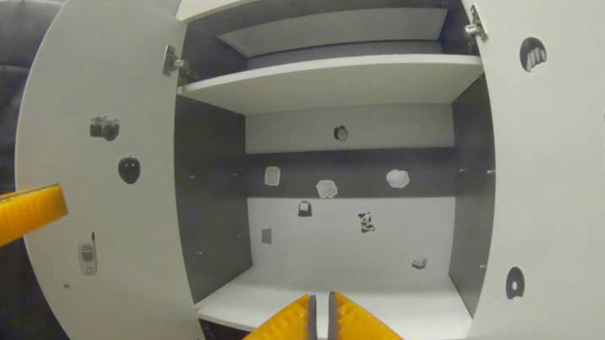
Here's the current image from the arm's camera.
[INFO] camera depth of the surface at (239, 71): 65 centimetres
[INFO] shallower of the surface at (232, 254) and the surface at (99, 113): the surface at (99, 113)
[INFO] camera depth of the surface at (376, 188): 60 centimetres
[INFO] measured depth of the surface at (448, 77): 36 centimetres
